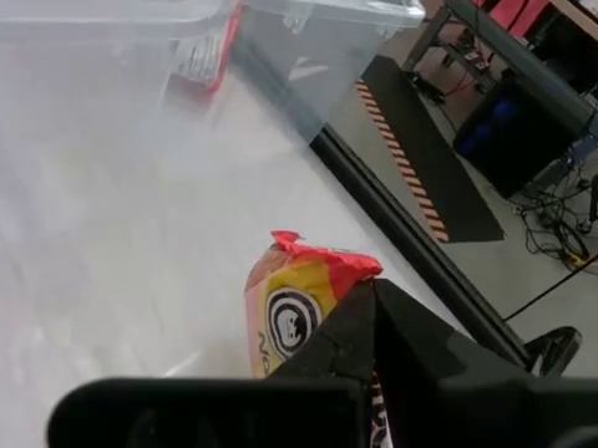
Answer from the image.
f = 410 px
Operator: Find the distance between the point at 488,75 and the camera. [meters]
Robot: 2.421 meters
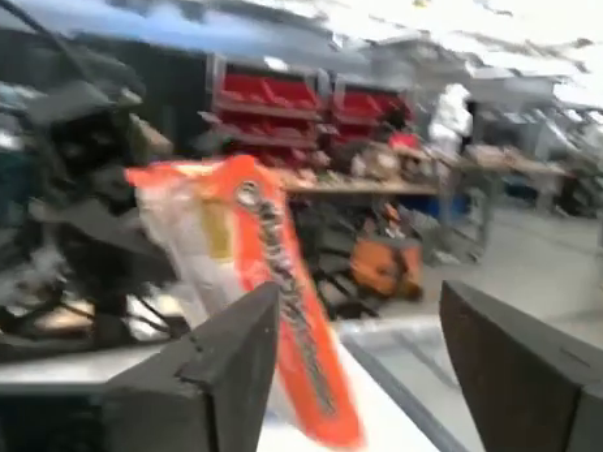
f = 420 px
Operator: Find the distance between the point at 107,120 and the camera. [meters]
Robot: 0.264 meters
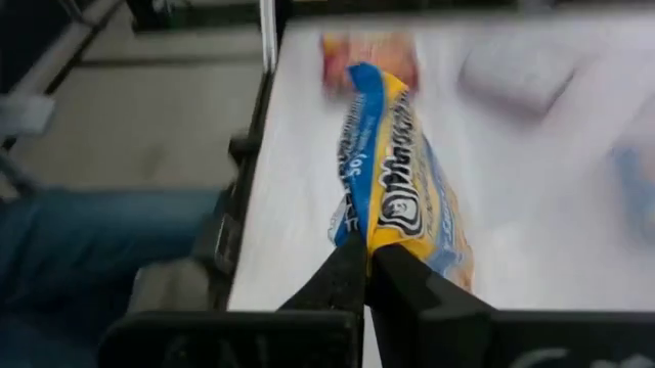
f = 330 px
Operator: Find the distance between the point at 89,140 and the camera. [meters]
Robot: 1.698 meters
